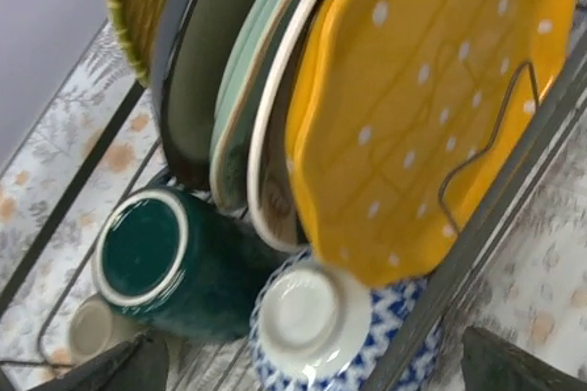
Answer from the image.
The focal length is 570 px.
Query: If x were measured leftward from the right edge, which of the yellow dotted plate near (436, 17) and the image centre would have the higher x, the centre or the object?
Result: the centre
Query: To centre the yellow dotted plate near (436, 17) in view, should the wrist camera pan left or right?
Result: right
